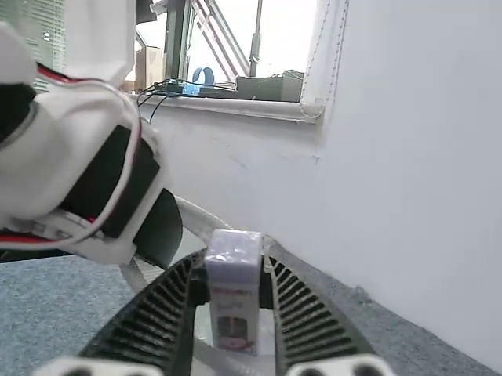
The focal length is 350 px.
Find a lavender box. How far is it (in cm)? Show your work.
Location: (233, 306)
Endpoints: (208, 290), (259, 293)
Size in pixels = sqrt((259 - 208)**2 + (293 - 290)**2) = 51 px
Actual size ~ 1.8 cm
Distance = focal length * actual size / size in pixels = 350 * 1.8 / 51 = 12.4 cm
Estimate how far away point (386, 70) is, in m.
0.513
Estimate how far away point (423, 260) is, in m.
0.463
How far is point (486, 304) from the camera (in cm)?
40.2
